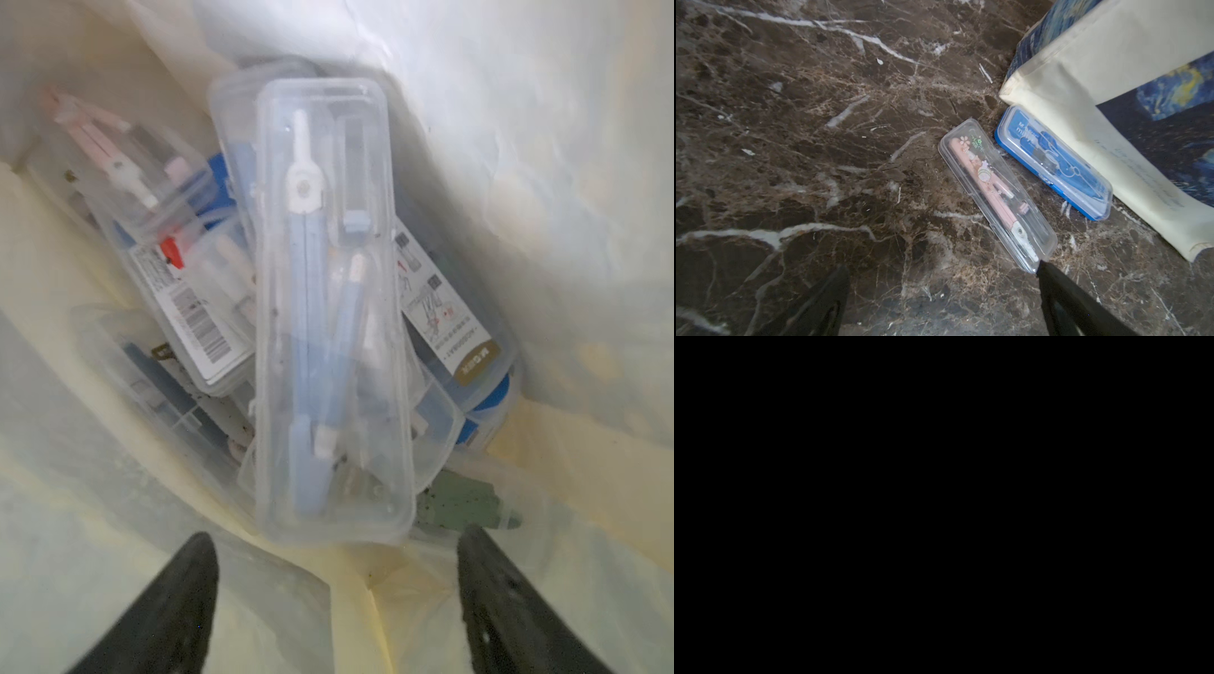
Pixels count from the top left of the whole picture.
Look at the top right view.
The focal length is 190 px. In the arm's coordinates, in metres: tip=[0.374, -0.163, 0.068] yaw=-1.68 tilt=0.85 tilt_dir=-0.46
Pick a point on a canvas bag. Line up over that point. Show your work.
Canvas bag: pixel (1112, 73)
Going straight down, the gripper lands at: (916, 260)
Error right in the image ≈ 0.129 m
Error up in the image ≈ 0.130 m
Image right, in the arm's axes = (cos(yaw), sin(yaw)) = (cos(-1.68), sin(-1.68)) = (-0.109, -0.994)
Image up, in the arm's axes = (-sin(yaw), cos(yaw)) = (0.994, -0.109)
Move = error right * image right + error up * image up = 0.129 * (-0.109, -0.994) + 0.130 * (0.994, -0.109) = (0.115, -0.142) m
Goal = tip + move = (0.374, -0.163) + (0.115, -0.142) = (0.489, -0.305) m
Distance to move = sqrt(0.115^2 + (-0.142)^2) = 0.183 m
Lined up already (within 0.02 m)? 0.183 >= 0.02, so no
